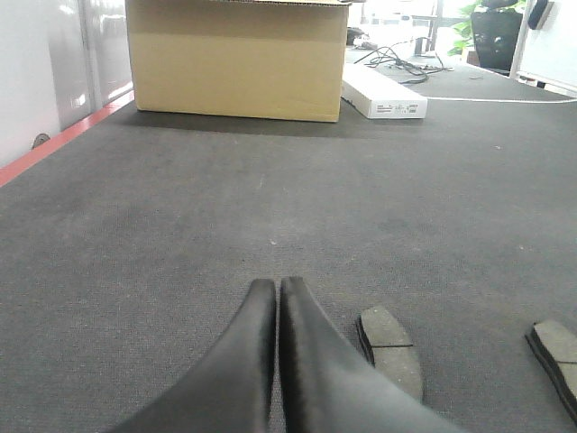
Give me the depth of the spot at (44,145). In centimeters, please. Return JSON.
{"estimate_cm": 78.9}
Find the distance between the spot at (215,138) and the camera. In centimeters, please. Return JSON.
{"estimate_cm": 85.0}
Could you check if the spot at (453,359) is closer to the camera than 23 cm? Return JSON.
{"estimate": false}
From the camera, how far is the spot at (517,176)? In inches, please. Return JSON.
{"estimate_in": 28.4}
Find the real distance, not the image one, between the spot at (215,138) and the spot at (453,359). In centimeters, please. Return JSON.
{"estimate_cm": 61.5}
